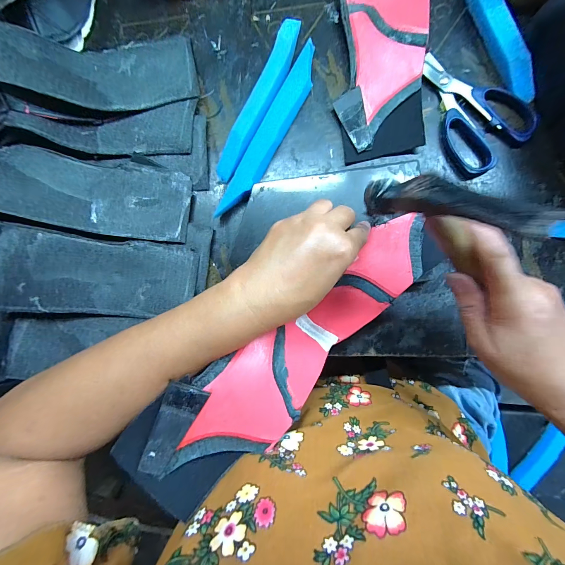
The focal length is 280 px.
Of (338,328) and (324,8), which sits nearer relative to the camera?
(338,328)

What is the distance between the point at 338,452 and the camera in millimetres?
234

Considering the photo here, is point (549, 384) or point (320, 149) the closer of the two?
point (549, 384)

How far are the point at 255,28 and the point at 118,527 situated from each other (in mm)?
510

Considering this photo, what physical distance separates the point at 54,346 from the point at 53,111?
0.259 metres

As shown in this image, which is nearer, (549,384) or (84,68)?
(549,384)

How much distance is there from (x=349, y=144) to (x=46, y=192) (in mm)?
335

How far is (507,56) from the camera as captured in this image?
0.299 meters

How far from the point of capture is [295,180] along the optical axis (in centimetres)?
30.7

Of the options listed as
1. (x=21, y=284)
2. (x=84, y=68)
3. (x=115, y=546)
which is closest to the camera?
(x=115, y=546)

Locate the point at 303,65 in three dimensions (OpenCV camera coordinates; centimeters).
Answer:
(2.3, -24.3, 31.2)

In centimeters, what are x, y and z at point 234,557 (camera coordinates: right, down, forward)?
(-2.7, 15.1, 15.4)

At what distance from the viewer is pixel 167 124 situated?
1.077 ft

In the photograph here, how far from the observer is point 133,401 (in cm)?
21.0

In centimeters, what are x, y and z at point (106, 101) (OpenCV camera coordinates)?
(-19.7, -20.3, 31.4)

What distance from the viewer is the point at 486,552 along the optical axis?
157 millimetres

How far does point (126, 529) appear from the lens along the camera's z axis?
0.203 meters

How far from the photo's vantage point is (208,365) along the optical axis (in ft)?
0.748

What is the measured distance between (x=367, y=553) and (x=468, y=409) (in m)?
0.328

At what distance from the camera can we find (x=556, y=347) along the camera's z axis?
0.651ft

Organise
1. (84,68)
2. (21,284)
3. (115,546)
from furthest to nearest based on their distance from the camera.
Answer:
1. (84,68)
2. (21,284)
3. (115,546)

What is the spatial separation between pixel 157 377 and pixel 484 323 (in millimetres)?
251

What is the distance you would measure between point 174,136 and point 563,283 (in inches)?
18.38
